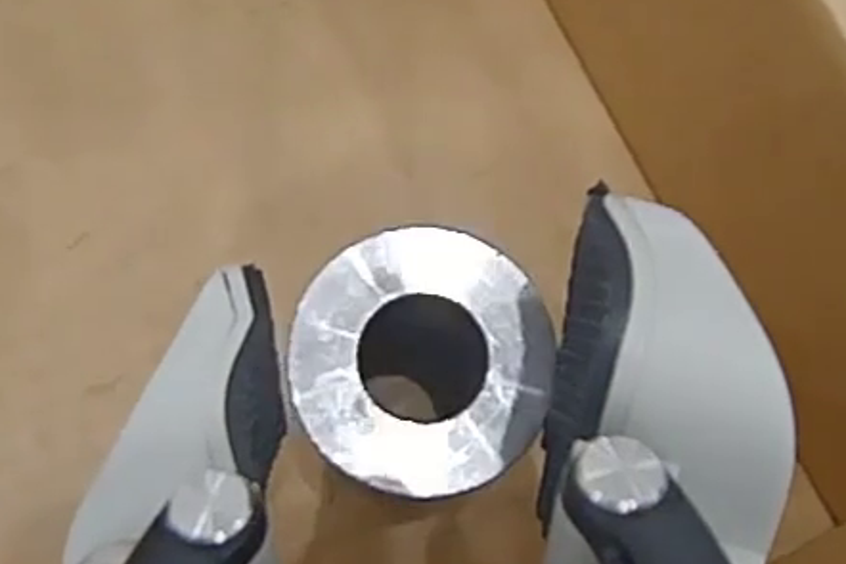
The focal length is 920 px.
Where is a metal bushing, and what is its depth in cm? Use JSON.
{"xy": [423, 348], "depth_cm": 13.8}
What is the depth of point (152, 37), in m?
0.188
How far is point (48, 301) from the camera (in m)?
0.175
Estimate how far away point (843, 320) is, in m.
0.152
